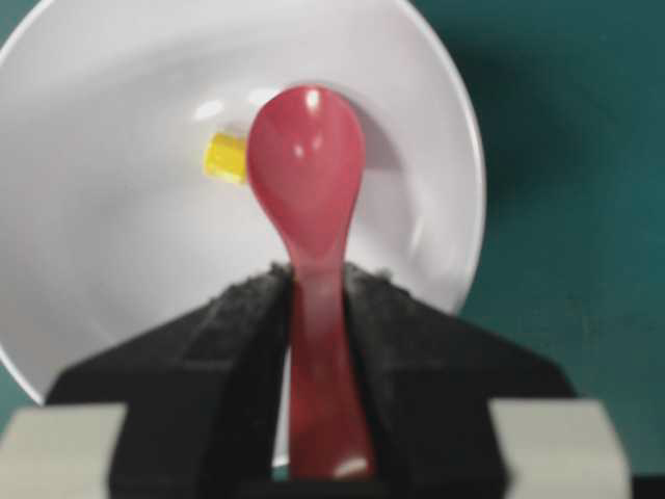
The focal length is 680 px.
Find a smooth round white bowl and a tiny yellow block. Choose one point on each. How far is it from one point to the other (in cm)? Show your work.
Smooth round white bowl: at (118, 236), depth: about 24.0 cm
Tiny yellow block: at (224, 155), depth: about 23.7 cm
Difference across the image: about 4.7 cm
Depth difference = 24.0 - 23.7 = 0.3 cm
Distance = sqrt(difference across the image^2 + depth difference^2) = sqrt(4.7^2 + 0.3^2) = 4.7 cm
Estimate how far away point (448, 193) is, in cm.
19.6
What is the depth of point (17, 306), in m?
0.208
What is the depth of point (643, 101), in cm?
23.8
